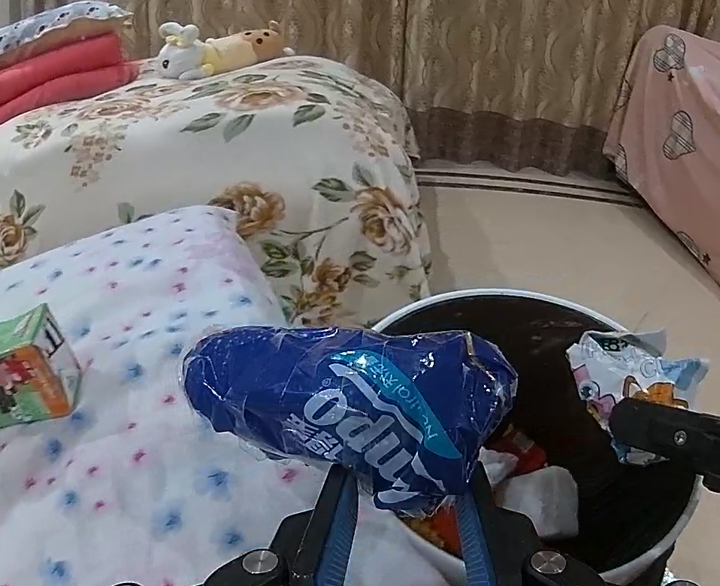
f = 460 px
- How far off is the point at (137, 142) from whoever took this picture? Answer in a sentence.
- Judging by eye, the point at (137, 142) is 31.8 in from the camera.
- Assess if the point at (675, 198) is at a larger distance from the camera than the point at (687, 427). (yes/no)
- yes
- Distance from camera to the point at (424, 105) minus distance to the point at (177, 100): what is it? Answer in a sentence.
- The point at (424, 105) is more remote from the camera than the point at (177, 100) by 37.4 in.
